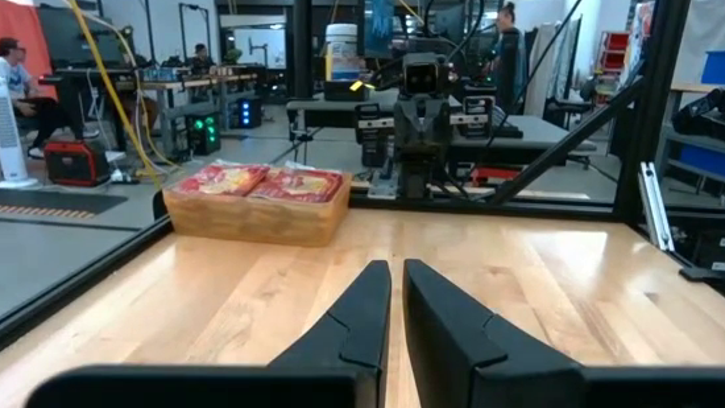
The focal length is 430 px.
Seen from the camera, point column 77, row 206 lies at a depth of 3223 millimetres.
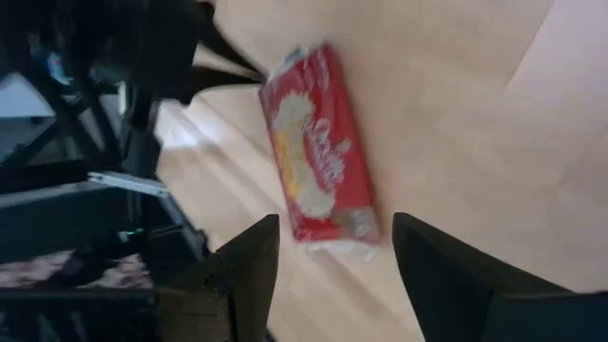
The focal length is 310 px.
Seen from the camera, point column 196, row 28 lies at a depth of 162 millimetres.
